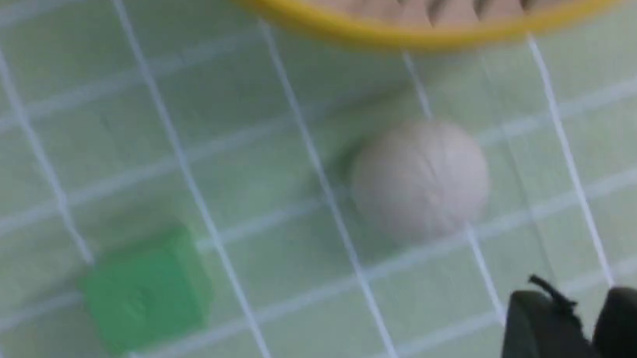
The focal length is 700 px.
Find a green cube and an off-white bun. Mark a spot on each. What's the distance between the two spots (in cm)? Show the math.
Green cube: at (148, 288), depth ≈ 24.5 cm
Off-white bun: at (421, 173), depth ≈ 24.5 cm
Gap in the image plane ≈ 10.3 cm
Depth gap = 24.5 - 24.5 = 0.0 cm
Distance = √(gap in the image plane² + depth gap²) = √(10.3² + 0.0²) = 10.3 cm
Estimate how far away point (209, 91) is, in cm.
27.0
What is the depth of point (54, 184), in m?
0.270
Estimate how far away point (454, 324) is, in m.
0.291
